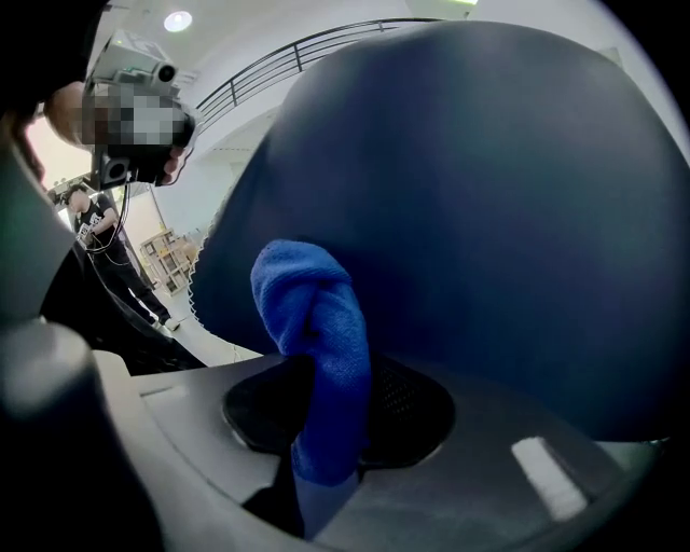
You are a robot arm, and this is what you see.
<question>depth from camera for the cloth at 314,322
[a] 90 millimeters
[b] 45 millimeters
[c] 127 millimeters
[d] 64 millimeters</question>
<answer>[a]</answer>
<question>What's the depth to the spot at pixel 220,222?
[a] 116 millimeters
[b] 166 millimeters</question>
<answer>[a]</answer>
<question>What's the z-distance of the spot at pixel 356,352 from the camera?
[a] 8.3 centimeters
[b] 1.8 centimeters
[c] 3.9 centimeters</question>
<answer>[a]</answer>
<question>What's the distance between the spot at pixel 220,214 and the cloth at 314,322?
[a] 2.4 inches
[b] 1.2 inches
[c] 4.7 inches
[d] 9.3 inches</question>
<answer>[c]</answer>
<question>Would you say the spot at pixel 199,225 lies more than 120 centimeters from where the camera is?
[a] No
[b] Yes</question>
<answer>[b]</answer>
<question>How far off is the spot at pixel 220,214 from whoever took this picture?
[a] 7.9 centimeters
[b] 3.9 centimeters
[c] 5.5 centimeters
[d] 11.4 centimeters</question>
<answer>[d]</answer>
